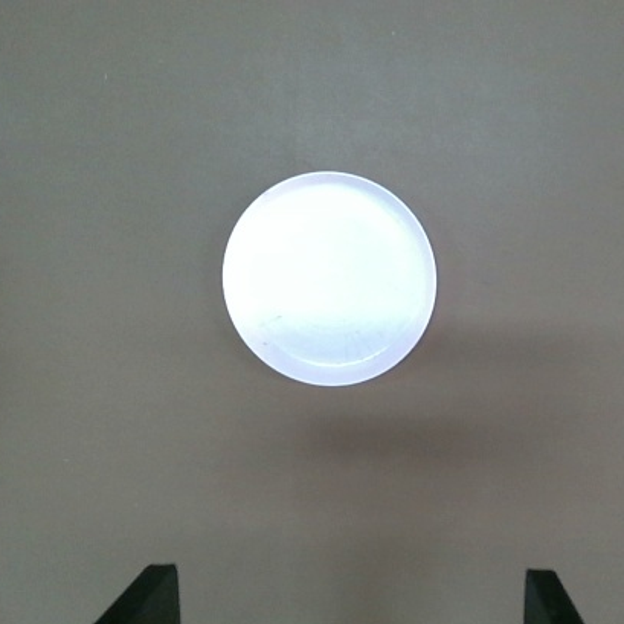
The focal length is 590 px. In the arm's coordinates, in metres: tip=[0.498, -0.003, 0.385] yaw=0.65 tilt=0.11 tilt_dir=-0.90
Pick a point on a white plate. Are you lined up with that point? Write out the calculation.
White plate: at (330, 279)
Where the gripper would land: (378, 342)
Error right in the image ≈ -0.043 m
Error up in the image ≈ 0.056 m
Image right, in the arm's axes = (cos(yaw), sin(yaw)) = (cos(0.65), sin(0.65)) = (0.796, 0.605)
Image up, in the arm's axes = (-sin(yaw), cos(yaw)) = (-0.605, 0.796)
Move = error right · image right + error up · image up = -0.043 · (0.796, 0.605) + 0.056 · (-0.605, 0.796) = (-0.068, 0.019) m
New position = tip + move = (0.498, -0.003) + (-0.068, 0.019) = (0.430, 0.016) m
Distance to move = √((-0.068)² + 0.019²) = 0.071 m
Lined up (within 0.02 m)? 0.071 ≥ 0.02, so no
